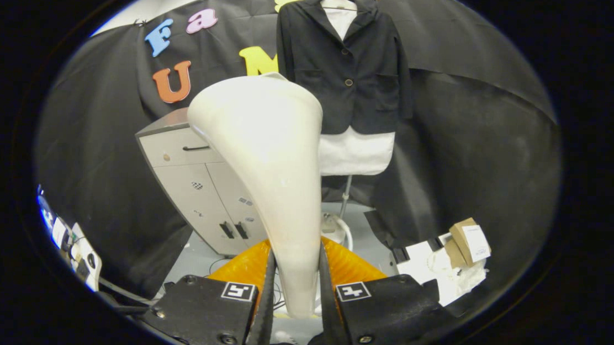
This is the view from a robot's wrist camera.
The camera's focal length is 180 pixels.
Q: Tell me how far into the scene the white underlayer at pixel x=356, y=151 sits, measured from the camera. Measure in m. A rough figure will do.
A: about 0.59 m
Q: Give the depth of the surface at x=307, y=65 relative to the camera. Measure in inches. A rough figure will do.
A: about 17 in
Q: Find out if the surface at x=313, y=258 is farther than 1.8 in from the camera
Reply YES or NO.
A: YES
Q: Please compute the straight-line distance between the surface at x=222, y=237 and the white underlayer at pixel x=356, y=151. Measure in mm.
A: about 712 mm
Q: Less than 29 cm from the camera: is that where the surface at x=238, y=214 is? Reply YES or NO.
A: NO
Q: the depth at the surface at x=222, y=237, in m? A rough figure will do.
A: about 0.70 m
